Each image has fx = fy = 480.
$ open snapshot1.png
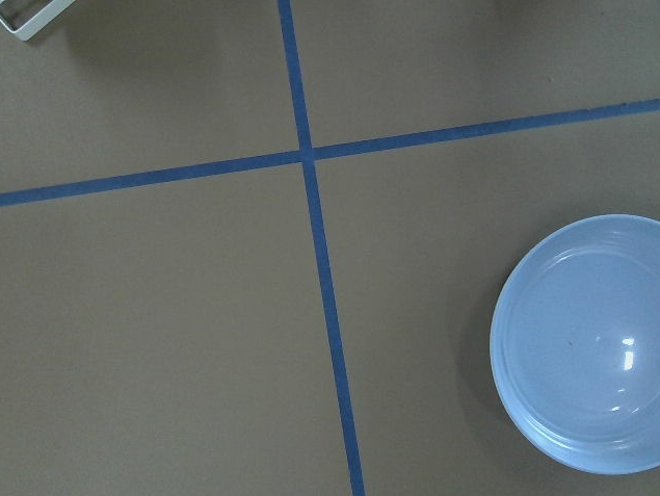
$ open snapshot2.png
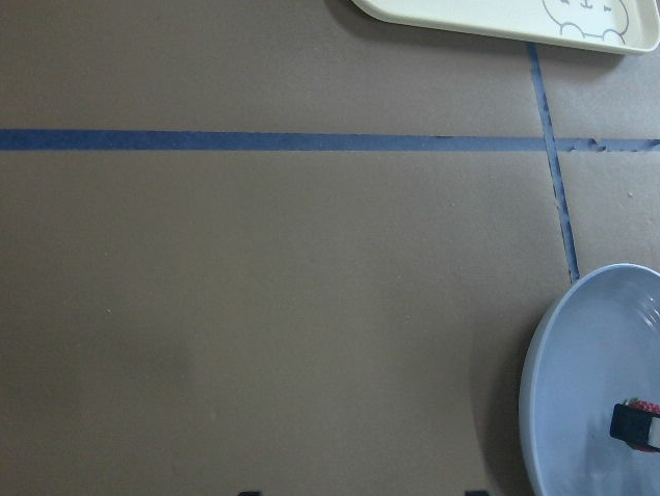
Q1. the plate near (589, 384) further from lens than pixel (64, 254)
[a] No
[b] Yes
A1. [b]

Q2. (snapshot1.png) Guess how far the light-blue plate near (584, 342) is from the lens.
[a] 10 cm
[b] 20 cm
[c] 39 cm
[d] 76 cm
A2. [c]

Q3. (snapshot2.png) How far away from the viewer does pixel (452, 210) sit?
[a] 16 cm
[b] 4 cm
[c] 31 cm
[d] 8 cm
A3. [c]

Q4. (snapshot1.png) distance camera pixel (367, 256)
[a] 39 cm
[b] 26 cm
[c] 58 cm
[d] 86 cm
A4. [a]

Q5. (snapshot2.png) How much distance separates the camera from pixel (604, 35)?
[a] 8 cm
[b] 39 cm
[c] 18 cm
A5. [b]

